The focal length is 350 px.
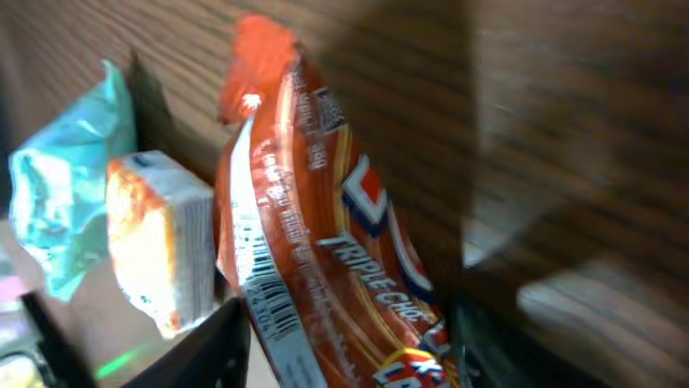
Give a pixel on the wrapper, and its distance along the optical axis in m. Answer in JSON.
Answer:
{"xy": [323, 248], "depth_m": 0.081}

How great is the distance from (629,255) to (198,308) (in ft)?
0.545

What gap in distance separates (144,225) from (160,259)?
0.015 metres

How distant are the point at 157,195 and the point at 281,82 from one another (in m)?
0.090

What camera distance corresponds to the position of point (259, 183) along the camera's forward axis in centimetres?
8.1

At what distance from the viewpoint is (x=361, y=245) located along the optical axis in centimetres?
8.3

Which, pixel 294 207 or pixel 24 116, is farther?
pixel 24 116

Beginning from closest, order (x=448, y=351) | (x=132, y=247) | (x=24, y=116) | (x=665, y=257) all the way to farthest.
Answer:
1. (x=665, y=257)
2. (x=448, y=351)
3. (x=132, y=247)
4. (x=24, y=116)

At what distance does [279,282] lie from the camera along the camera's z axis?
0.083 metres

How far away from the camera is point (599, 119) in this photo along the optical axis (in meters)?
0.065

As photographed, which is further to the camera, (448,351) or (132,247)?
(132,247)

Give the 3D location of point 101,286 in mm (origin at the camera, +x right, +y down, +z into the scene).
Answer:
(-213, 83, 307)

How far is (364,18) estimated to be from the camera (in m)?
0.089

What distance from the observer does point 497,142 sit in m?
0.077

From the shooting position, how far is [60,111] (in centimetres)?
25.7

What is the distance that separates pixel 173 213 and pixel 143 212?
1.4 cm

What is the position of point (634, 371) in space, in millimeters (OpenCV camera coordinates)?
(60, 37, 71)

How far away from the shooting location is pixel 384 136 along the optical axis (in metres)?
0.095
